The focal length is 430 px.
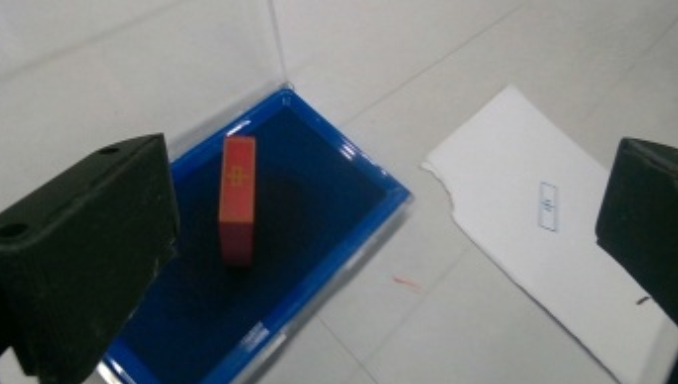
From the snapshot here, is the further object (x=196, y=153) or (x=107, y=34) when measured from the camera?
(x=107, y=34)

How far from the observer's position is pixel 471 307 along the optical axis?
194 millimetres

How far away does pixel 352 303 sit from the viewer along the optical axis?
0.608ft

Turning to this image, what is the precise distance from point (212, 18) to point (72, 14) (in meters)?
0.071

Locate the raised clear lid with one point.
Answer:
(105,62)

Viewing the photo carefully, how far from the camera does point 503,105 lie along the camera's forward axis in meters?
0.263

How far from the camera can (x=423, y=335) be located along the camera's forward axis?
18.4cm

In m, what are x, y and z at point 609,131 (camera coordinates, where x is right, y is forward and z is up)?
(0.178, 0.272, 0.040)

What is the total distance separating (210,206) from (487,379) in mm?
138

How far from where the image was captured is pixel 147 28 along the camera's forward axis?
237mm

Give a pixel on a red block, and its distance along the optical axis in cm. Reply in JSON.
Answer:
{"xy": [238, 196], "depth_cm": 14.8}

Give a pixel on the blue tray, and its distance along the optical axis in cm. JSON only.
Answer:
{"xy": [354, 155], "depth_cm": 20.4}

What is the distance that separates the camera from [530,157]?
0.810 feet

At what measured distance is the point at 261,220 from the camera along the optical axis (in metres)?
0.181

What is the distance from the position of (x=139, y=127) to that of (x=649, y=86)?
0.343m

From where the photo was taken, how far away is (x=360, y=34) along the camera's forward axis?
0.882 feet

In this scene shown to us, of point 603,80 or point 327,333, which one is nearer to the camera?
point 327,333

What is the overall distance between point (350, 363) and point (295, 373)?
22mm

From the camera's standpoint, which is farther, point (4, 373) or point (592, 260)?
point (592, 260)

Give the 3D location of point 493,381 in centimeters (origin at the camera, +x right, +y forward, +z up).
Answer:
(6.6, 18.0, -8.1)
